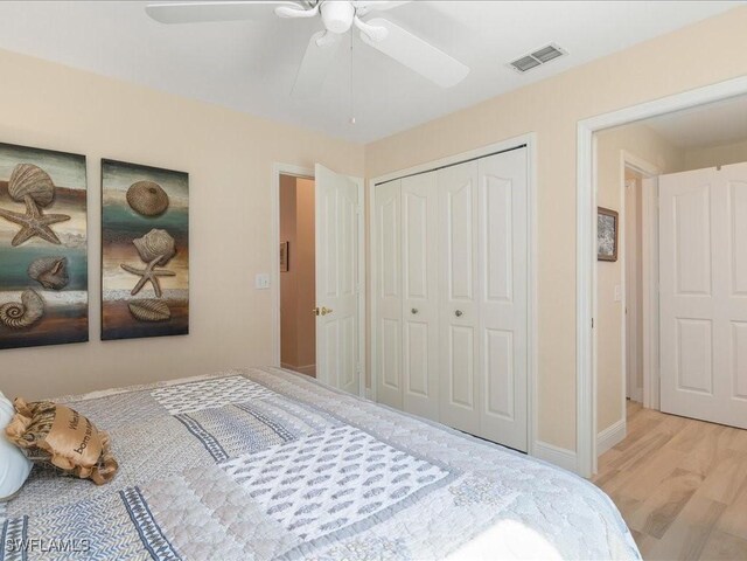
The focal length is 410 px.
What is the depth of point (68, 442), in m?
1.04
